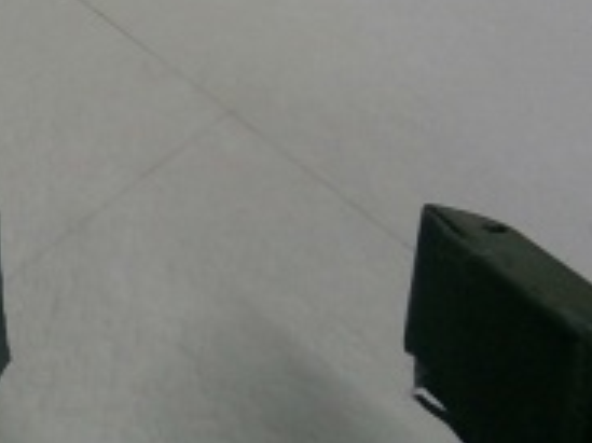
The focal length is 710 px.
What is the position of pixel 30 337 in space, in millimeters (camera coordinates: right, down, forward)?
(-52, 23, 132)

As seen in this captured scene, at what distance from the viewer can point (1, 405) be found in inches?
4.89

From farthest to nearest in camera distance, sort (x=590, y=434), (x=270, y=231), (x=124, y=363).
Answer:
(x=270, y=231) > (x=124, y=363) > (x=590, y=434)

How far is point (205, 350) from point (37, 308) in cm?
3.5

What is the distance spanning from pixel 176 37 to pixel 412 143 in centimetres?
6.5

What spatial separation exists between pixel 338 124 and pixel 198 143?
3.3 cm

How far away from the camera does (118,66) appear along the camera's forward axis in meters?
0.17

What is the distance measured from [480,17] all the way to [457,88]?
2.7 cm

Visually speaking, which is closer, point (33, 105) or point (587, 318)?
point (587, 318)

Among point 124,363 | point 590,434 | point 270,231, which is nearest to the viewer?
point 590,434

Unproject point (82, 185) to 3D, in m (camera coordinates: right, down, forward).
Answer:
(-0.048, -0.008, 0.153)

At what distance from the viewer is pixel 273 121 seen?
0.558ft

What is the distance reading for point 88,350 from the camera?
5.24 inches

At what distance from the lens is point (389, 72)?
18.3 cm

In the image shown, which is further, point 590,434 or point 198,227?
point 198,227

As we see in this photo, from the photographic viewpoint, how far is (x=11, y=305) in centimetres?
13.5

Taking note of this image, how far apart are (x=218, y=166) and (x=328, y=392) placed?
0.06m

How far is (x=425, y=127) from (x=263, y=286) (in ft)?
0.19

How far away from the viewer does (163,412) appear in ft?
0.42

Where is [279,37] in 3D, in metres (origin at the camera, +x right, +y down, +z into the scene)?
(-0.005, -0.048, 0.185)

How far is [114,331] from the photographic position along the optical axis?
0.14m

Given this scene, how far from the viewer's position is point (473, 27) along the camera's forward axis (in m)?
0.20

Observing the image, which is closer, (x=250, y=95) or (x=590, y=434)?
(x=590, y=434)
